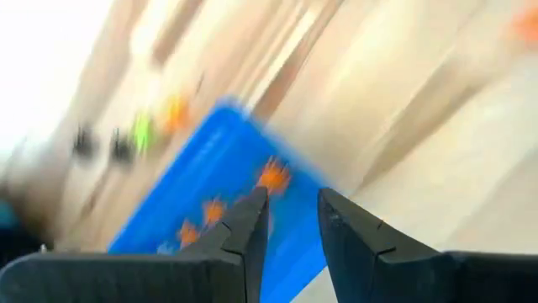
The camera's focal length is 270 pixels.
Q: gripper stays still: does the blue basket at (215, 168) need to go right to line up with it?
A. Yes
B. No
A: A
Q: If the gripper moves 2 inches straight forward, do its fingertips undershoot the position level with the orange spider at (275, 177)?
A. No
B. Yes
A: B
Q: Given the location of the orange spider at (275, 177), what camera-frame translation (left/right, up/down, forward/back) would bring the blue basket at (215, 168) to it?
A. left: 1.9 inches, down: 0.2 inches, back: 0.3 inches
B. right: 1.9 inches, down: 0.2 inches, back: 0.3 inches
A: B
